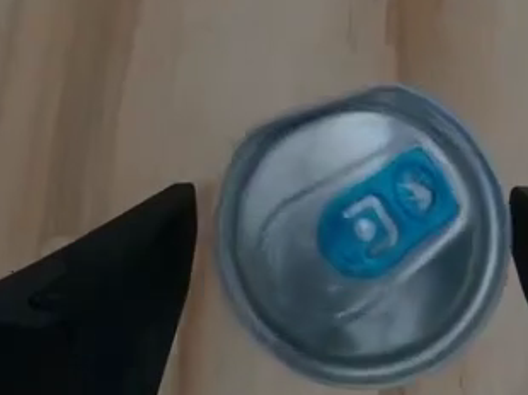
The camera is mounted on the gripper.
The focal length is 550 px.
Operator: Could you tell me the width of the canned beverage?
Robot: approximately 5.3 cm
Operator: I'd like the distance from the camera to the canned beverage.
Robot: approximately 9.6 cm
